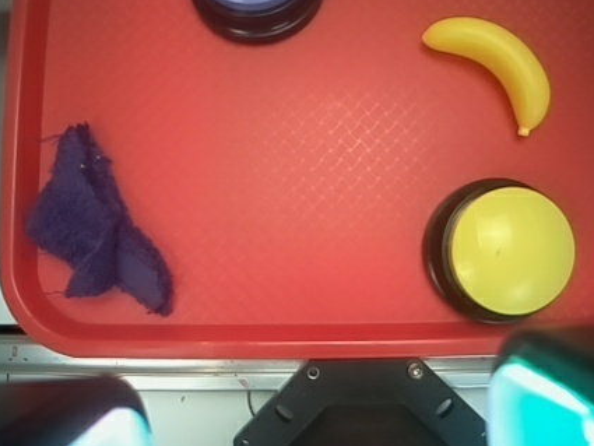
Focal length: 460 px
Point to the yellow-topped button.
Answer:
502,250
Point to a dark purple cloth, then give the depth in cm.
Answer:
95,227, 27cm
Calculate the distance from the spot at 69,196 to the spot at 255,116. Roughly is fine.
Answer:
12cm
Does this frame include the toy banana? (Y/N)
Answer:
Y
